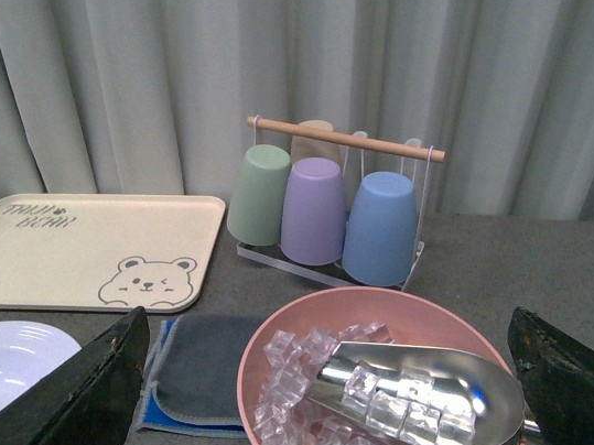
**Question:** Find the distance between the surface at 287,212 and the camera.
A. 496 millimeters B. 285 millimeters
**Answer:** A.

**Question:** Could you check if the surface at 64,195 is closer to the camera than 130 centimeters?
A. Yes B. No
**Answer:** A.

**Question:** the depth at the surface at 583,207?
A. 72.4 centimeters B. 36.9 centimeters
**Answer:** A.

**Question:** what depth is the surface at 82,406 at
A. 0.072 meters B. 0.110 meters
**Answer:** A.

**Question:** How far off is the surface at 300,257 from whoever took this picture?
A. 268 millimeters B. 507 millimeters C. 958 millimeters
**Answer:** B.

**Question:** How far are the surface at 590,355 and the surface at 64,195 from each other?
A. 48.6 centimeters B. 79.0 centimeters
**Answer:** B.

